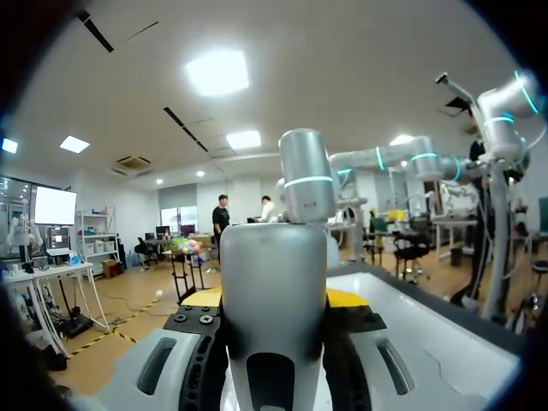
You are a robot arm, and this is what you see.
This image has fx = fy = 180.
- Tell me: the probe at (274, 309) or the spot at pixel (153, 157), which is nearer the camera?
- The probe at (274, 309).
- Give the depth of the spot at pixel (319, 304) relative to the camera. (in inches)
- 2.9 in.
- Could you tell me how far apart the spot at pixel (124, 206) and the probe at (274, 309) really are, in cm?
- 573.2 cm.
